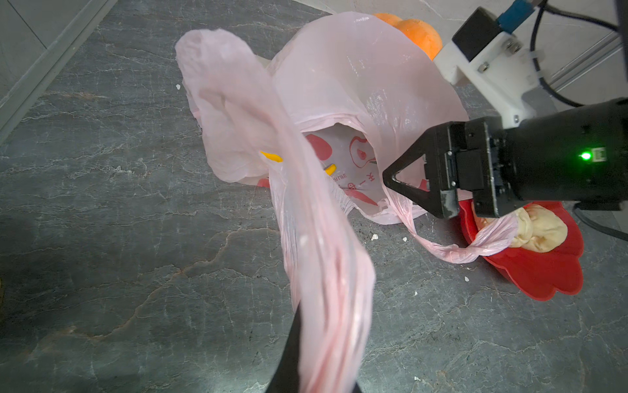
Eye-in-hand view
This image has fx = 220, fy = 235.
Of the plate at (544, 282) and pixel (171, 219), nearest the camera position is pixel (171, 219).
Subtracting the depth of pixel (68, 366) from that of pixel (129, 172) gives three inches.
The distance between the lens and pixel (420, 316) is twelve inches.
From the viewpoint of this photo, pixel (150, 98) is thirteen inches away.
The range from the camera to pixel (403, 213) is nine inches.
